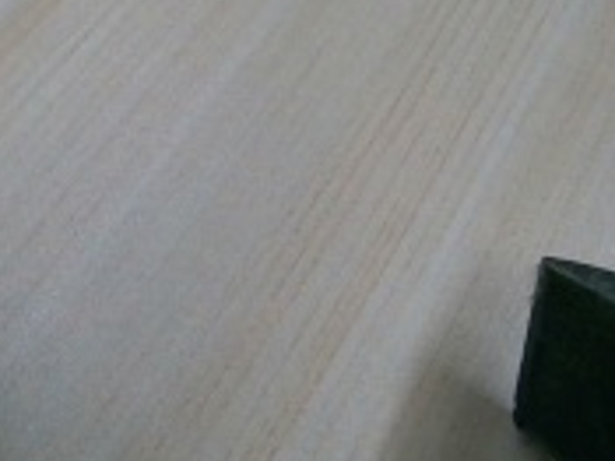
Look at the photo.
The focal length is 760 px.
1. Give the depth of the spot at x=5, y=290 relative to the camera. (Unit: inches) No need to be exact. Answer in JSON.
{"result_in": 4}
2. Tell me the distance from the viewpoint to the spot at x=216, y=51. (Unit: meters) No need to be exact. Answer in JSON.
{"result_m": 0.13}
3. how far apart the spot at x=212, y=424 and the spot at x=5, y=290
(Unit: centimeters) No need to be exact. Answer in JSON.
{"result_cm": 4}
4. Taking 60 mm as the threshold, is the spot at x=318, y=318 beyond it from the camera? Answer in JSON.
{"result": true}
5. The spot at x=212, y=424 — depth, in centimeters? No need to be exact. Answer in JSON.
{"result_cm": 10}
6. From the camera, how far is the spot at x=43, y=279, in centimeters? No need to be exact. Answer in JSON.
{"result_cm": 11}
